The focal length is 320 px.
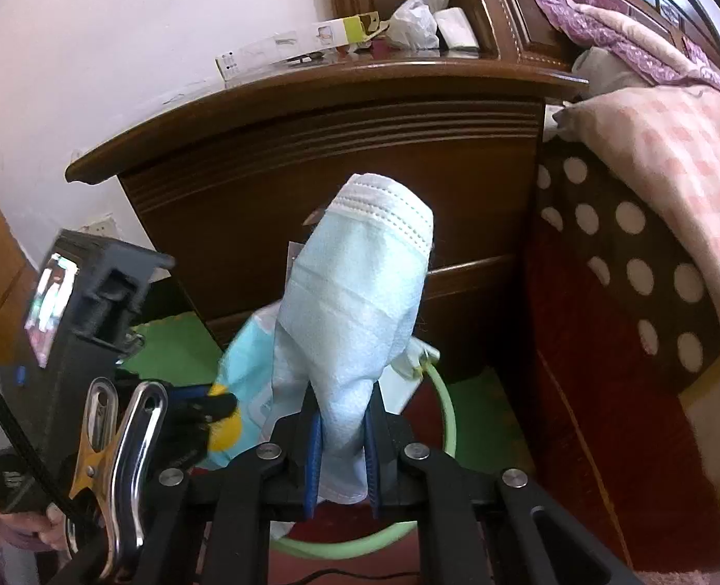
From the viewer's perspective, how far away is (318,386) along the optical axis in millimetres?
99

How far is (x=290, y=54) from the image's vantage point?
0.317 m

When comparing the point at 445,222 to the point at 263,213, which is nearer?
the point at 263,213

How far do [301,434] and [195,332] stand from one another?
0.758m

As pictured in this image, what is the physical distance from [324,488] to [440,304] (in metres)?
0.310

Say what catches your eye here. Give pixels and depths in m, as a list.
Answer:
- long white carton (293, 45): 0.309 m
- pale blue face mask (361, 302): 0.100 m

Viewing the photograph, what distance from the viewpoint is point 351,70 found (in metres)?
0.164

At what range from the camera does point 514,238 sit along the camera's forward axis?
342mm

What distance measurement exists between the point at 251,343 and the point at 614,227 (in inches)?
12.57

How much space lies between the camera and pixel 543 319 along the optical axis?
13.15 inches

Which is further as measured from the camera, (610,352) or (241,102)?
(610,352)

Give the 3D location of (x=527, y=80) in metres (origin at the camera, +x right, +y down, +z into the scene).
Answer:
(0.130, -0.164, 0.180)

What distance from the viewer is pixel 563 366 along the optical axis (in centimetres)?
30.6

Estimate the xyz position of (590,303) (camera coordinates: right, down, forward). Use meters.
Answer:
(0.225, 0.008, 0.252)

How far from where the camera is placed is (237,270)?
297 millimetres

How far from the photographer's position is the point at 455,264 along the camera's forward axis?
355 millimetres

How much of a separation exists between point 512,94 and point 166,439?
0.327m

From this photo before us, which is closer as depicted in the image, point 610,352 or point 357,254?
point 357,254
